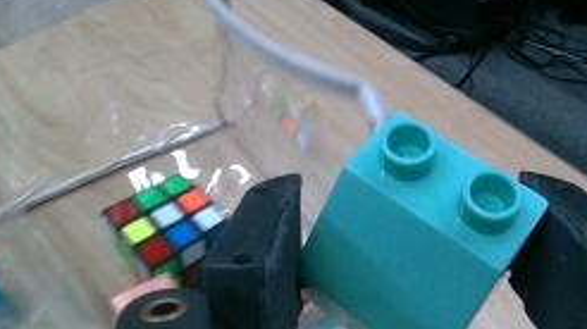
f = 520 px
**Question:** Out of the cube at pixel (168, 220) and the teal two-stud brick at pixel (428, 218), which is closer in?
**Answer:** The teal two-stud brick

**Question:** Estimate, in the real 3D scene, the distance from the teal two-stud brick at pixel (428, 218) to the cube at pixel (168, 220). Report lengths in mm.
**Answer:** 269 mm

**Question:** Can I get the width of the teal two-stud brick at pixel (428, 218), in mm?
**Answer:** 28 mm

